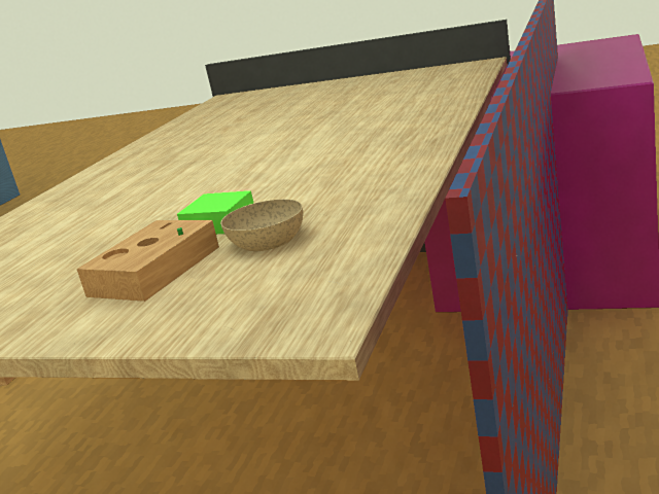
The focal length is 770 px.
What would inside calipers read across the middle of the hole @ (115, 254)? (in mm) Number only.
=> 39
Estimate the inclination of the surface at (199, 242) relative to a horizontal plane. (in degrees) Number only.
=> 90
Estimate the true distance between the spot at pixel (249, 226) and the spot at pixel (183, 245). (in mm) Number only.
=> 135
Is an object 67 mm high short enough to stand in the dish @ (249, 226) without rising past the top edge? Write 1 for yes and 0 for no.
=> 0
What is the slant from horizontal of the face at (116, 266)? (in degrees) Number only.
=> 2
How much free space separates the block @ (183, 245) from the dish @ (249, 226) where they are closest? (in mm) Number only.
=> 15
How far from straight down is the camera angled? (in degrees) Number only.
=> 68
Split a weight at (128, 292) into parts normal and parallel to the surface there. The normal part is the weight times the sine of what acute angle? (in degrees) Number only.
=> 0
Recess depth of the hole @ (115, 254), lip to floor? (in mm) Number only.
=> 7
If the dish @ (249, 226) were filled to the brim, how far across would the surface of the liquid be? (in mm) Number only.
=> 125
